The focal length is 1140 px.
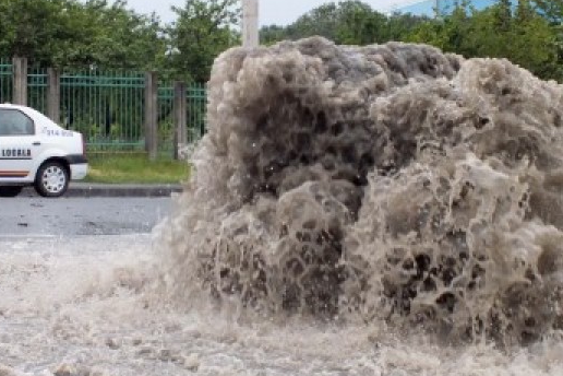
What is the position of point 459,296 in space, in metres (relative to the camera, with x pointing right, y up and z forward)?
(0.83, -0.51, 5.34)

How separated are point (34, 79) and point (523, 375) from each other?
20.0 m

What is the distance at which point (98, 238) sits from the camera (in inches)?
412

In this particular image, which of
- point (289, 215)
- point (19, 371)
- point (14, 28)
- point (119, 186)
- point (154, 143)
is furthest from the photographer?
point (14, 28)

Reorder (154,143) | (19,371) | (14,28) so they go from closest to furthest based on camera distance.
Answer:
(19,371)
(154,143)
(14,28)

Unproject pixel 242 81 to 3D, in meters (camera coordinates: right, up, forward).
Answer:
(-0.20, 0.56, 5.99)

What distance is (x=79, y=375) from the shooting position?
4698mm

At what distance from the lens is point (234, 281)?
19.7 ft

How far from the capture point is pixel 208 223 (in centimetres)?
618

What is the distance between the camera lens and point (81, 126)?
79.5 ft

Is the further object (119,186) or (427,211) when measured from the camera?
(119,186)

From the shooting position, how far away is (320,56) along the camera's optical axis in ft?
20.6

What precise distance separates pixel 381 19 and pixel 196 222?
3015 cm

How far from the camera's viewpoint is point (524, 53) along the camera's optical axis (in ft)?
96.1

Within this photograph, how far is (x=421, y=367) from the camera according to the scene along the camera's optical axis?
4947 millimetres

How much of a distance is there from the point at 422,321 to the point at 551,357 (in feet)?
2.21

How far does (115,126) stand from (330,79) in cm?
1897

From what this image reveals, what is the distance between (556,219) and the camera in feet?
18.2

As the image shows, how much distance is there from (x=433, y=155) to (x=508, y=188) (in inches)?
17.2

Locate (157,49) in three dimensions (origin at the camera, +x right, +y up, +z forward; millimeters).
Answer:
(-4269, 4758, 39337)

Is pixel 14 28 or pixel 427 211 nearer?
pixel 427 211

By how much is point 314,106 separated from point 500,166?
1.11 meters

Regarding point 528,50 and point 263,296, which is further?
point 528,50
